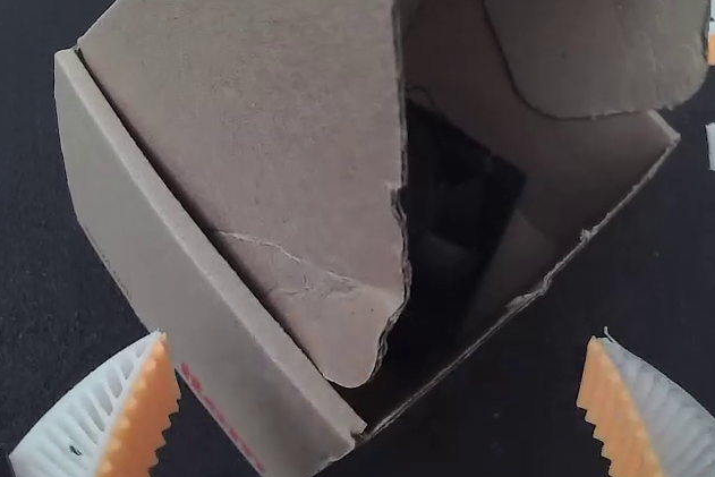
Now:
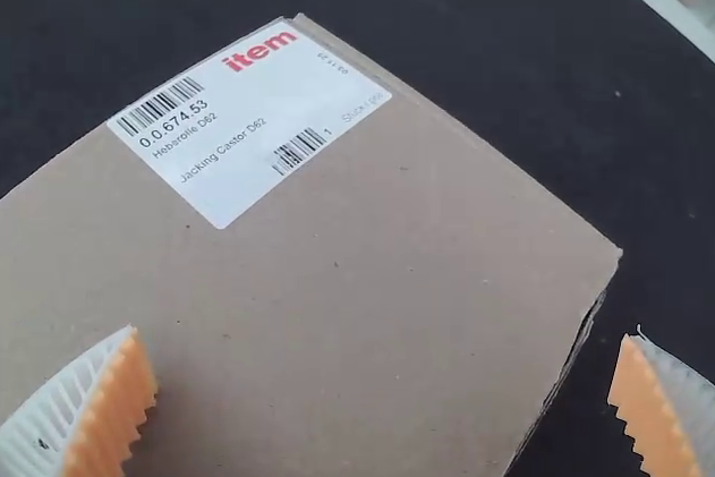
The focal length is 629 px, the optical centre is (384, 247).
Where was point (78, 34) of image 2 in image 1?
out of view
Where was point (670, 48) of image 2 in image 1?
out of view
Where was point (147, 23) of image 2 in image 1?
out of view
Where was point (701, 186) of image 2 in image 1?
out of view
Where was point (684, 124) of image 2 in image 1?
out of view
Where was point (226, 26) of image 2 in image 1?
out of view
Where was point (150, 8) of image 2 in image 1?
out of view
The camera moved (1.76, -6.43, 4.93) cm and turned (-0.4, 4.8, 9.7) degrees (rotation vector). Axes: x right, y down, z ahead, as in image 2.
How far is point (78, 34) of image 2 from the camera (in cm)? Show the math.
Match in image 1: out of view, so can't triangulate
Estimated depth ≈ 27.9 cm
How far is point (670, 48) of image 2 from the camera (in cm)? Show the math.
Match in image 1: out of view, so can't triangulate
Estimated depth ≈ 47.8 cm
